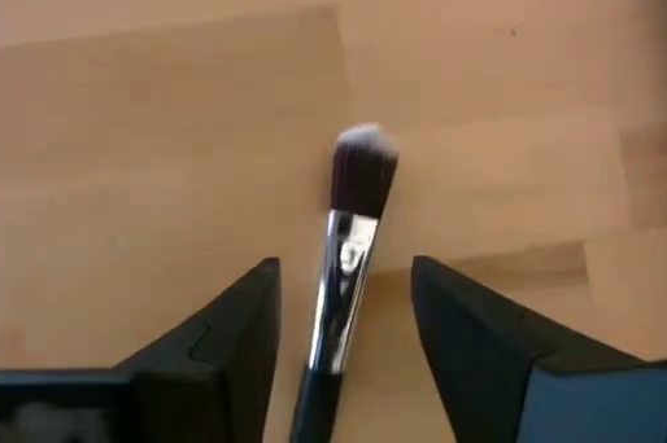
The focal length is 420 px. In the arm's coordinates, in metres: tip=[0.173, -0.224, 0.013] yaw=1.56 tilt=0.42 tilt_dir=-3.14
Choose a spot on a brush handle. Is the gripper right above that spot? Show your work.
Brush handle: pixel (321, 385)
Spot straight below the gripper: (348, 269)
Gap right in the picture ≈ -0.009 m
Gap up in the picture ≈ -0.036 m
Picture right, in the arm's axes = (cos(yaw), sin(yaw)) = (cos(1.56), sin(1.56)) = (0.011, 1.000)
Picture up, in the arm's axes = (-sin(yaw), cos(yaw)) = (-1.000, 0.011)
Move = gap right × picture right + gap up × picture up = -0.009 × (0.011, 1.000) + (-0.036) × (-1.000, 0.011) = (0.036, -0.009) m
New position = tip + move = (0.173, -0.224) + (0.036, -0.009) = (0.209, -0.233) m
Distance to move = √(0.036² + (-0.009)²) = 0.037 m
Lined up (within 0.02 m)? 0.037 ≥ 0.02, so no
